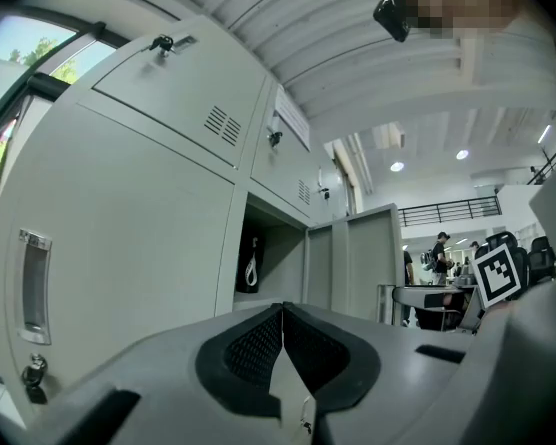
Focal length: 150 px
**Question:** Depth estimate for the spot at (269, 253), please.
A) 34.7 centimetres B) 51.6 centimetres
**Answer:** B)

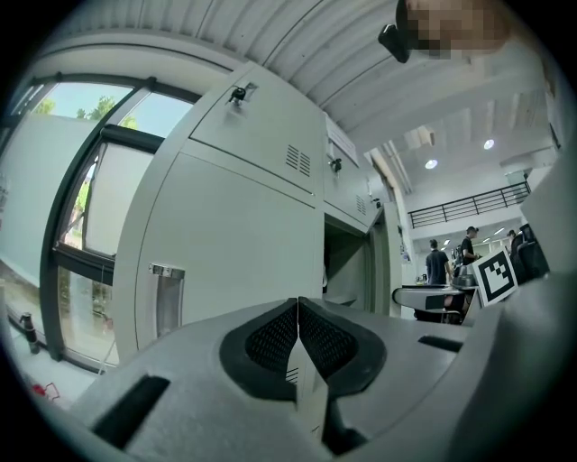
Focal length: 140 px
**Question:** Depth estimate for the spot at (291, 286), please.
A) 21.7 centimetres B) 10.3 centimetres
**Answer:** A)

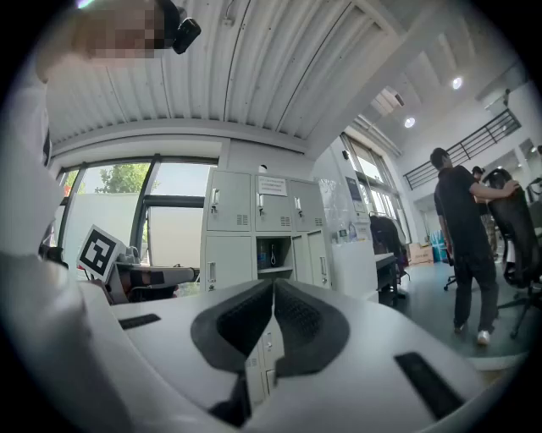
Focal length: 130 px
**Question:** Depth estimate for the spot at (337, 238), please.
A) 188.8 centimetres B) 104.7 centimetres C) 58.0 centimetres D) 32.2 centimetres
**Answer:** B)

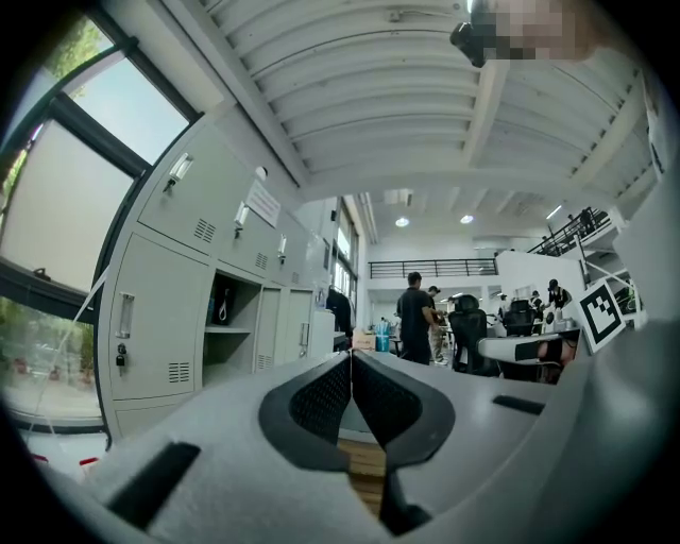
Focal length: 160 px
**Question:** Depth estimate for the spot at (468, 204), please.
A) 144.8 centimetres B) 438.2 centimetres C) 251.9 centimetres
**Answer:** B)

